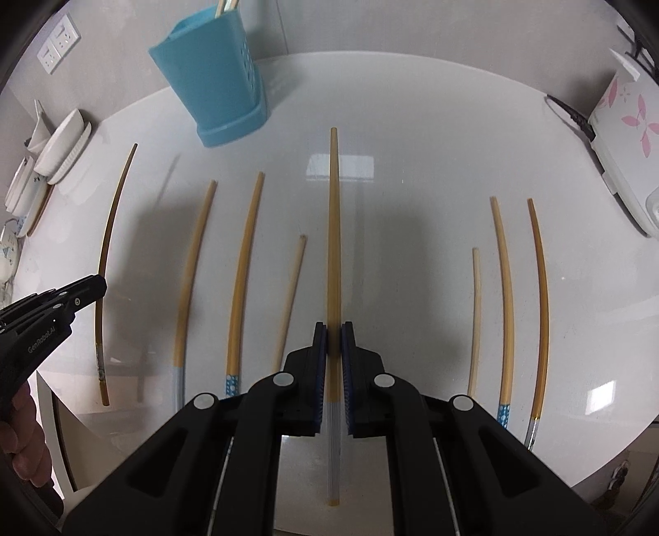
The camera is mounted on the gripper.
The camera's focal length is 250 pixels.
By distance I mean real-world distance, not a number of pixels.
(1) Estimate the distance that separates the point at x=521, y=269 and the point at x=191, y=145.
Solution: About 337 millimeters.
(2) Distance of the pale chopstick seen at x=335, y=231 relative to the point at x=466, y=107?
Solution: About 219 millimeters.
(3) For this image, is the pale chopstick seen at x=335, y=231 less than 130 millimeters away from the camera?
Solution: No.
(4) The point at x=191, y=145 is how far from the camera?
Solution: About 224 millimeters.
